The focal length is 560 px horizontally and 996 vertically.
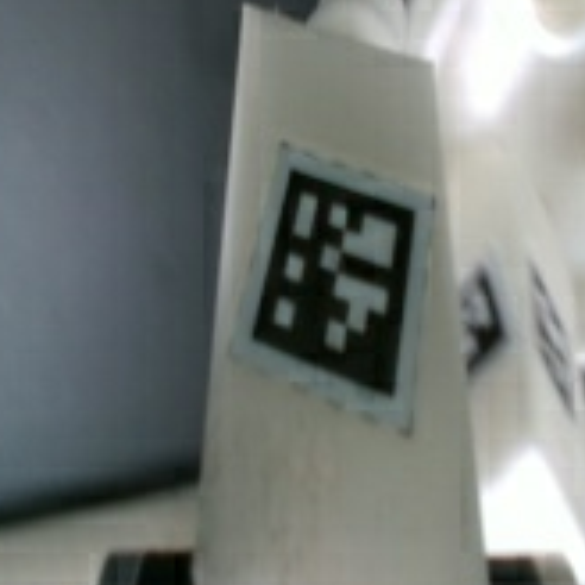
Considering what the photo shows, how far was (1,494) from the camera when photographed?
0.253m

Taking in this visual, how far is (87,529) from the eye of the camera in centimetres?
24.6

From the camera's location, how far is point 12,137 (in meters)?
0.199

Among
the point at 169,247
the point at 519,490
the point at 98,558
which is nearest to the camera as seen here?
the point at 519,490

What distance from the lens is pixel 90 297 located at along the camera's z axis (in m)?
0.220

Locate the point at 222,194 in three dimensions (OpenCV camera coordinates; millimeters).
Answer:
(-25, -20, 205)

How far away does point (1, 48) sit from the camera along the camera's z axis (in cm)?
18.9

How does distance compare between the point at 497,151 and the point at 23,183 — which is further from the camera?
the point at 23,183

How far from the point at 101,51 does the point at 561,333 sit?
0.497ft

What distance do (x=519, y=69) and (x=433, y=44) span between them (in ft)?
0.142

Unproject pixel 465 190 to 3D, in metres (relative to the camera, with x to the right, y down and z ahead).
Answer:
(0.054, -0.018, 0.175)

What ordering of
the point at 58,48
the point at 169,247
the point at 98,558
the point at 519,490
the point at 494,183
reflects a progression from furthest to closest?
the point at 98,558, the point at 169,247, the point at 58,48, the point at 494,183, the point at 519,490

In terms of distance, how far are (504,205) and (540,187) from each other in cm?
5.0

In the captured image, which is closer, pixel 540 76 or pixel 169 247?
pixel 540 76

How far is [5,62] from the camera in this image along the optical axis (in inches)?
7.48

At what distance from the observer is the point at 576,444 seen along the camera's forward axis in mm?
143

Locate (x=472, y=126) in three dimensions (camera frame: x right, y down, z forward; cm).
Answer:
(6.0, -3.1, 18.9)

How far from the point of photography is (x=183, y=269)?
0.216 meters

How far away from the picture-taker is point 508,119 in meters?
0.190

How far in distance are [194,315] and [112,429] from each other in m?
0.051

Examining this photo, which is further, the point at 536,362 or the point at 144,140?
the point at 144,140

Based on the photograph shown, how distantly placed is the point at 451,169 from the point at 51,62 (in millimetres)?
135

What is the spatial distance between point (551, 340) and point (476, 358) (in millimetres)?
22
